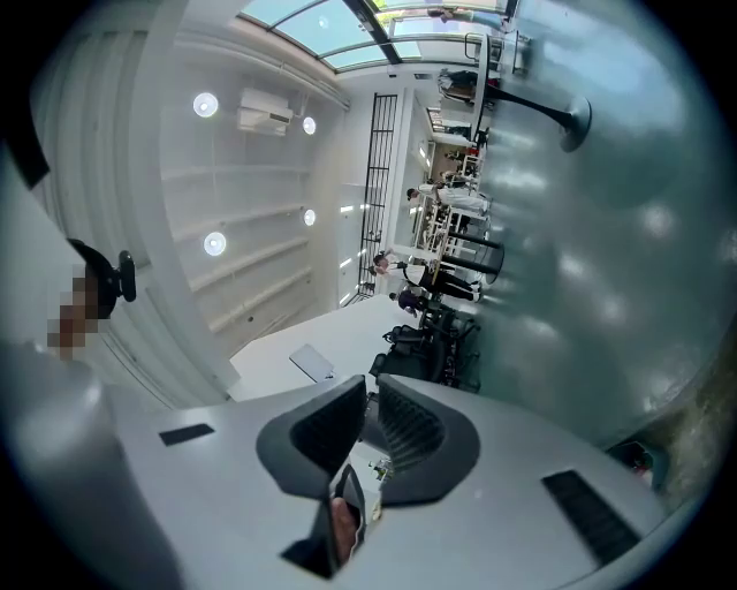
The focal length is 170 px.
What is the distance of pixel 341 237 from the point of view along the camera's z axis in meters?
8.243

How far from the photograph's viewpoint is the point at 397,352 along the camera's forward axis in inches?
98.45

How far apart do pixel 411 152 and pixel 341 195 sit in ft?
10.902

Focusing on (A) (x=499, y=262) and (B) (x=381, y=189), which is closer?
(A) (x=499, y=262)

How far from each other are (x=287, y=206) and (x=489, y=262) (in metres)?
6.899

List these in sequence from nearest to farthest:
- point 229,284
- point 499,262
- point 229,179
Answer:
point 499,262 < point 229,179 < point 229,284

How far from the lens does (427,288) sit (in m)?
2.777

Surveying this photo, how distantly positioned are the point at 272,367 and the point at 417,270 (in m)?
3.062

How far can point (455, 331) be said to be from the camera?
2458mm

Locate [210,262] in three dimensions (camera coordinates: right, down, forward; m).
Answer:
(-4.916, -0.884, 4.201)

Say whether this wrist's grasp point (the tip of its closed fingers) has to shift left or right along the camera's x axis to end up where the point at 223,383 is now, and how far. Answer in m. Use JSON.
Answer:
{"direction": "left", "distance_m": 1.723}

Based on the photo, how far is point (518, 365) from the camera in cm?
101.0

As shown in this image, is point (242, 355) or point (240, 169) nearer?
point (242, 355)

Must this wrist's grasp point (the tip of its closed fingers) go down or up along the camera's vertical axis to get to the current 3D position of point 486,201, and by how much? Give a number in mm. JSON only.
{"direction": "up", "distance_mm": 2022}

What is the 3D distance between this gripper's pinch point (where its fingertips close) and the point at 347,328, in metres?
4.006

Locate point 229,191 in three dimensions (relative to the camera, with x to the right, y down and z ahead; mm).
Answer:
(-4173, -2948, 3921)

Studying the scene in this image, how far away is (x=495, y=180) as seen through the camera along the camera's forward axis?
2.867m

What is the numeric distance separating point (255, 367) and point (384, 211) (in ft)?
20.869

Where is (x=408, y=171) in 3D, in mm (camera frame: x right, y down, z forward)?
(1411, -4434, 5622)

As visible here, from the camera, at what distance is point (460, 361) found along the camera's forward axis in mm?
2325

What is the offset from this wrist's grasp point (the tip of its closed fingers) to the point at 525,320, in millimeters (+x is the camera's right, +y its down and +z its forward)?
(1264, 190, 1013)

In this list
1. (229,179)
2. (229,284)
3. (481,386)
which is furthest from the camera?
(229,284)

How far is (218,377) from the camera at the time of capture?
1.488 meters

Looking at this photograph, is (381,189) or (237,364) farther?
(381,189)

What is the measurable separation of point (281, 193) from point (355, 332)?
18.940ft

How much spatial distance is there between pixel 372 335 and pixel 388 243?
14.058 ft

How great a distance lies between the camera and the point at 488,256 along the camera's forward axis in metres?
2.496
